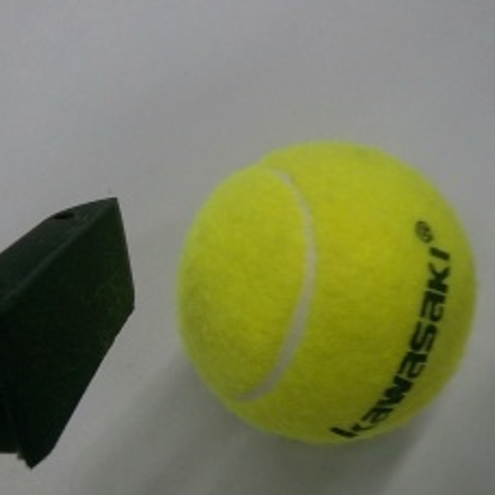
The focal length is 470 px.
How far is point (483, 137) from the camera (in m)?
0.171
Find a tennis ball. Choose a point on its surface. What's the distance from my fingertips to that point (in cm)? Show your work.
Where the fingertips would meet: pixel (335, 240), depth: about 10.8 cm
Tennis ball: pixel (326, 283), depth: about 7.8 cm
Forward = object depth - fingertip depth = 7.8 - 10.8 = -3.0 cm
Right of the fingertips: about -0.3 cm
Down from the fingertips: about 0.8 cm
Total distance = sqrt(forward^2 + right^2 + down^2) = sqrt((-3.0)^2 + (-0.3)^2 + 0.8^2) = 3.1 cm
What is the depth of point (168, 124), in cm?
16.3
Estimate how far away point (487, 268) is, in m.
0.151
